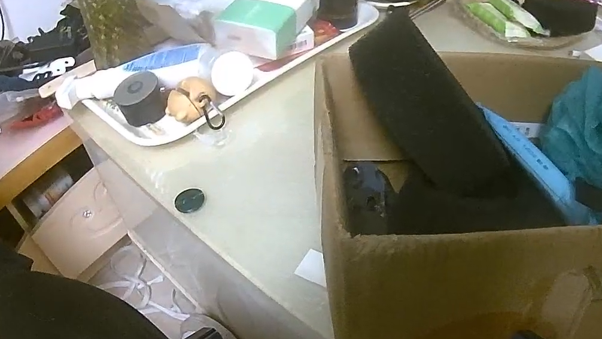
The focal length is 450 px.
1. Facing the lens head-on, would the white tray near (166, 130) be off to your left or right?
right
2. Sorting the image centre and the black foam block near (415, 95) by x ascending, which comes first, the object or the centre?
the centre
